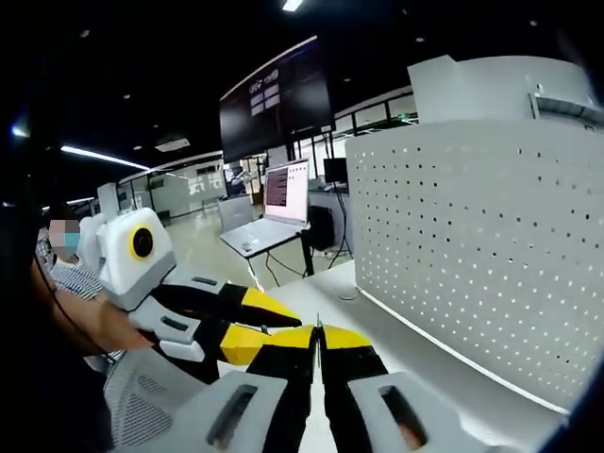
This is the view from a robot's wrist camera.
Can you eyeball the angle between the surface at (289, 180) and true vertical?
11°

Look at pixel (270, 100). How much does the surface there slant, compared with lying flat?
89°

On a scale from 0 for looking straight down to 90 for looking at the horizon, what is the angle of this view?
75°

